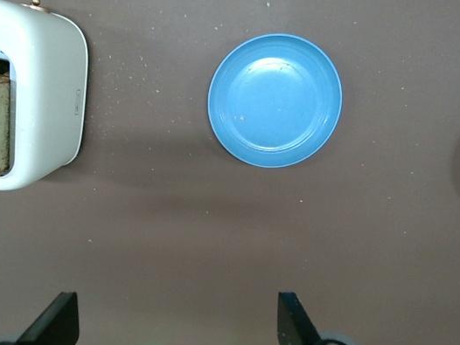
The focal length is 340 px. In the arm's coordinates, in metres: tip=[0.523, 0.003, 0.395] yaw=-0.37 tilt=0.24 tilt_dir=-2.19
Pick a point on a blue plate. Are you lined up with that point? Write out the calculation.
Blue plate: at (274, 106)
Where the gripper would land: (208, 131)
Offset right in the image ≈ 0.103 m
Offset up in the image ≈ 0.040 m
Image right, in the arm's axes = (cos(yaw), sin(yaw)) = (cos(-0.37), sin(-0.37)) = (0.932, -0.362)
Image up, in the arm's axes = (-sin(yaw), cos(yaw)) = (0.362, 0.932)
Move = offset right · image right + offset up · image up = 0.103 · (0.932, -0.362) + 0.040 · (0.362, 0.932) = (0.110, 0.000) m
Goal = tip + move = (0.523, 0.003) + (0.110, 0.000) = (0.633, 0.003) m
Distance to move = √(0.110² + 0.000²) = 0.110 m
Lined up (within 0.02 m)? 0.110 ≥ 0.02, so no
